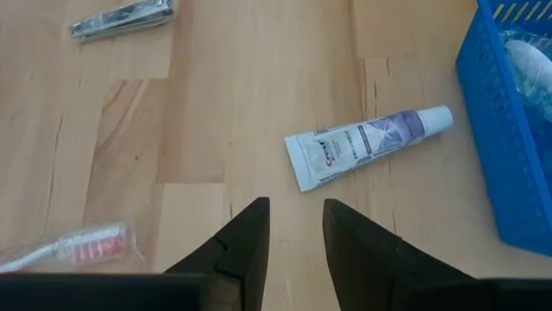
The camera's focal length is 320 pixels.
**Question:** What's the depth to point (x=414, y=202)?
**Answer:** 20.1 cm

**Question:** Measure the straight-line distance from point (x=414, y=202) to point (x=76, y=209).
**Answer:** 21.7 cm

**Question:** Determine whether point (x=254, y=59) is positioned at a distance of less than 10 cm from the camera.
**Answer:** No

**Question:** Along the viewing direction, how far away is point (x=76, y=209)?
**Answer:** 20.9 cm

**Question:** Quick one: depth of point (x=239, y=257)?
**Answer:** 6.5 cm

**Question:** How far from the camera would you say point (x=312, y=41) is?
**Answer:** 23.9 cm

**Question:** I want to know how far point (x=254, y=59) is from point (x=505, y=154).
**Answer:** 16.7 cm

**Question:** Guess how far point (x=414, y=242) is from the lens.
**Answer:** 19.4 cm

